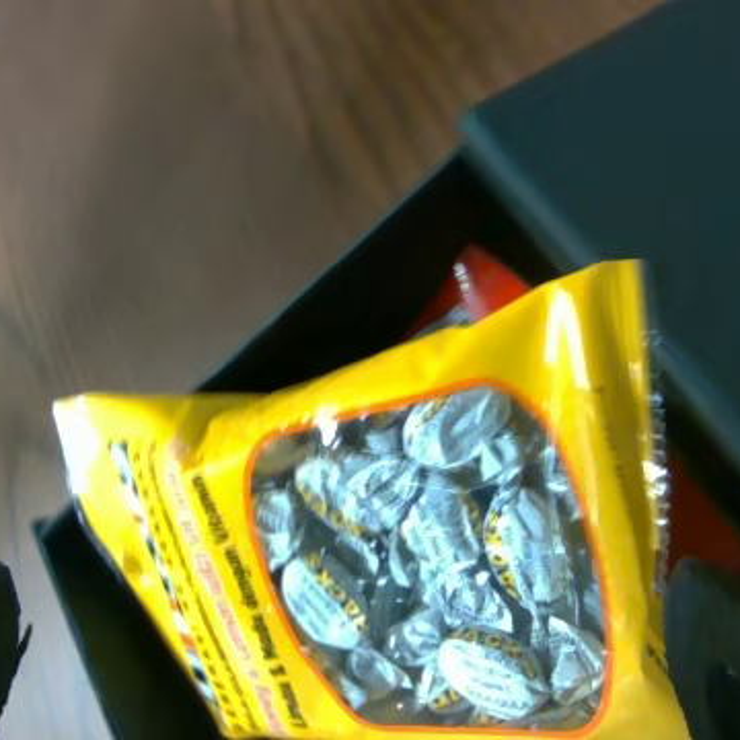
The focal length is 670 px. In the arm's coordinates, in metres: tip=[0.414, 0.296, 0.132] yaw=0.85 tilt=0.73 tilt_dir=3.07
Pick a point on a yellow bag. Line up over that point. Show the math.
Yellow bag: pixel (397, 545)
Where the gripper would land: (460, 558)
Error right in the image ~ -0.014 m
Error up in the image ~ 0.002 m
Image right, in the arm's axes = (cos(yaw), sin(yaw)) = (cos(0.85), sin(0.85)) = (0.660, 0.751)
Image up, in the arm's axes = (-sin(yaw), cos(yaw)) = (-0.751, 0.660)
Move = error right * image right + error up * image up = -0.014 * (0.660, 0.751) + 0.002 * (-0.751, 0.660) = (-0.011, -0.009) m
New position = tip + move = (0.414, 0.296) + (-0.011, -0.009) = (0.403, 0.287) m
Length of the move = sqrt((-0.011)**2 + (-0.009)**2) = 0.014 m
Lined up before the move (within 0.02 m)? 0.014 < 0.02, so yes
